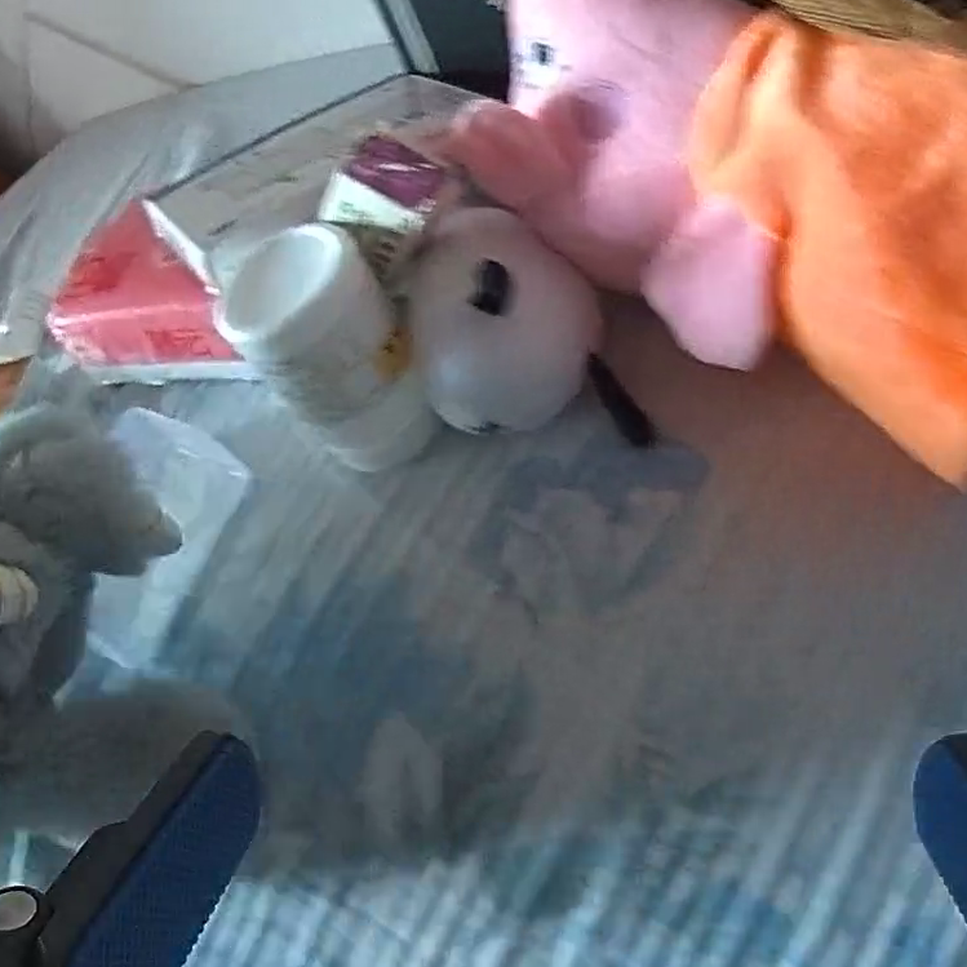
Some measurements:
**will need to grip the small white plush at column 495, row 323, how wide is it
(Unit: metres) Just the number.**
0.063

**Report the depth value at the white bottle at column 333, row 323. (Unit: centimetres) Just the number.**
20.5

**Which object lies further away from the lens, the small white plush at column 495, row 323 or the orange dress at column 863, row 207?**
small white plush

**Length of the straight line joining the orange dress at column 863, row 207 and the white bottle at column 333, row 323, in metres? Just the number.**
0.138

